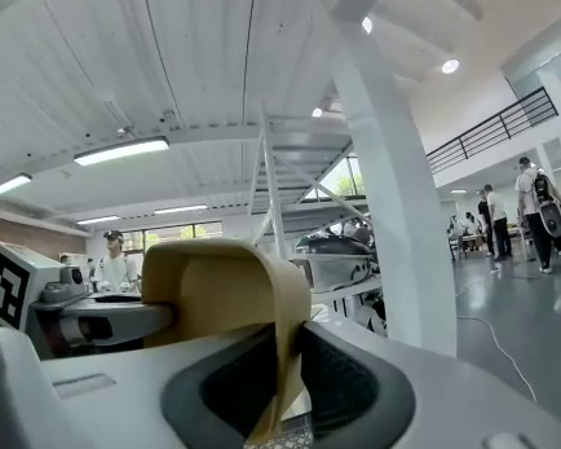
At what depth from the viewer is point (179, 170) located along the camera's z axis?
2.660 metres

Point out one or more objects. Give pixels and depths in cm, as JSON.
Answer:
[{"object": "thin wall", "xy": [222, 291], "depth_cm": 14.8}]

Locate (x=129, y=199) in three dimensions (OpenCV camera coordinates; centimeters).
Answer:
(-287.0, -47.6, 327.1)

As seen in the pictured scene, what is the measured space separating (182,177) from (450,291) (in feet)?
10.992

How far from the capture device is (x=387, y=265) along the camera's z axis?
0.720 meters

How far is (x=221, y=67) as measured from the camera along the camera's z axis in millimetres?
1286

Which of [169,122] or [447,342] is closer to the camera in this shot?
[447,342]

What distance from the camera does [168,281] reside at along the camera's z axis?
0.158 meters

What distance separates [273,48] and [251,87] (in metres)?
0.416

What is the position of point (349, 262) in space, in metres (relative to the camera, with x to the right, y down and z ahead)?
(0.324, 0.177, 0.873)

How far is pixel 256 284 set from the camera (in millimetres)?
137

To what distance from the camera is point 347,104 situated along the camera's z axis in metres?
0.815

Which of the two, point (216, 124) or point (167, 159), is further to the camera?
point (167, 159)

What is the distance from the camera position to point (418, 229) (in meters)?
0.606

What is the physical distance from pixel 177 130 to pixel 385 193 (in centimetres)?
215.5

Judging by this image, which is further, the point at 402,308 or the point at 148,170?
the point at 148,170

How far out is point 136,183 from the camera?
277.5 cm

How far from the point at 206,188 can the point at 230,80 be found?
2.196 m
